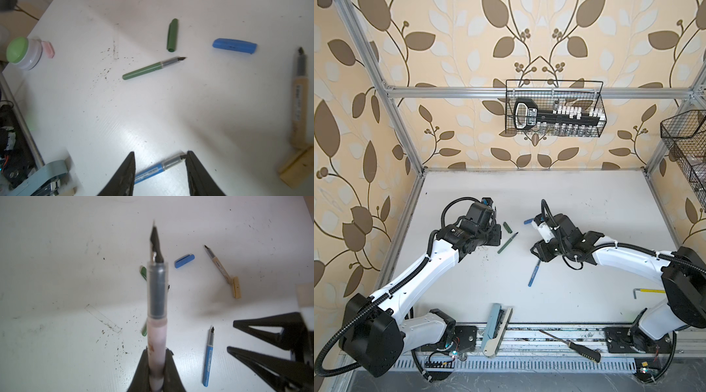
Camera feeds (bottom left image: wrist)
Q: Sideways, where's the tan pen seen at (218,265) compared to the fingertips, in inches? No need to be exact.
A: It comes to 7 inches to the right.
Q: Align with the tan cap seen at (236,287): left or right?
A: I'd say right.
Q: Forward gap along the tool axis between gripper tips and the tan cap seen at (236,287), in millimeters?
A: Still 208 millimeters.
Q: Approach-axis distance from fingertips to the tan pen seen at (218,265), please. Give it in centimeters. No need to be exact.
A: 24 centimeters forward.
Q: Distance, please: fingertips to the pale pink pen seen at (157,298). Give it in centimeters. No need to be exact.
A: Looks like 6 centimeters.
